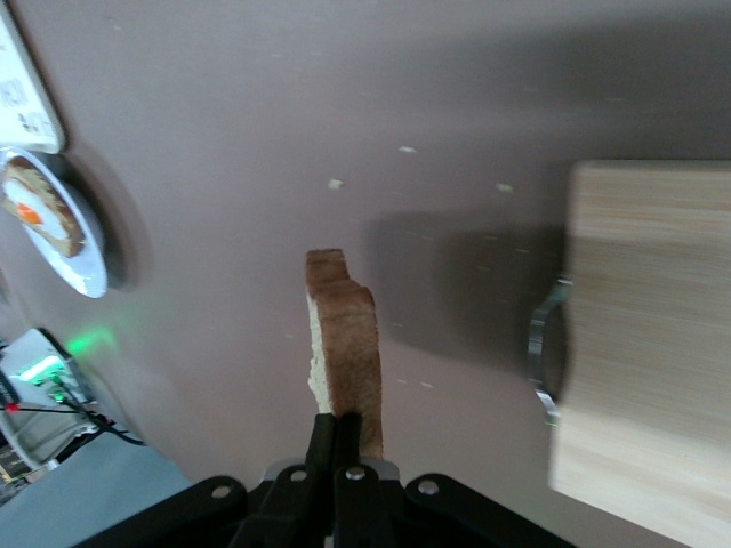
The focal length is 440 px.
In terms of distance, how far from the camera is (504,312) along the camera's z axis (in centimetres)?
29.0

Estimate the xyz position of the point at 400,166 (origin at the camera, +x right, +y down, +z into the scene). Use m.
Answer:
(0.021, -0.070, 0.283)

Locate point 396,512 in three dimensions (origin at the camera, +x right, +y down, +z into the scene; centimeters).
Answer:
(0.7, 5.8, 10.8)

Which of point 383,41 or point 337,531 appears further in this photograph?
point 383,41

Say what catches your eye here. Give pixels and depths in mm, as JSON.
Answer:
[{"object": "slice", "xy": [346, 349], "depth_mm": 148}, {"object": "board", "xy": [645, 343], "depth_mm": 232}]

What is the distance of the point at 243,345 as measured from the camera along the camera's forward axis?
1.694 ft

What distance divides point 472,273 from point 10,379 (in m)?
1.143

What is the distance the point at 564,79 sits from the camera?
209 mm

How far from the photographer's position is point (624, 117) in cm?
20.2

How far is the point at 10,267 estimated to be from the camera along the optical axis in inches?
38.93

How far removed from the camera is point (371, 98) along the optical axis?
0.891ft

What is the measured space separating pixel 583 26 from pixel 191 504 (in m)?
0.234

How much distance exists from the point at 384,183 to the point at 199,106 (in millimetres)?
184

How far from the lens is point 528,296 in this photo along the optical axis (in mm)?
274

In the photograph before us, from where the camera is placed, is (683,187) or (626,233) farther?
(626,233)

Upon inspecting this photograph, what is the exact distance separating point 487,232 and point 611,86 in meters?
0.100

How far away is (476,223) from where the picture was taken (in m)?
0.271

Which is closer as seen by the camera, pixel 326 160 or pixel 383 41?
pixel 383 41
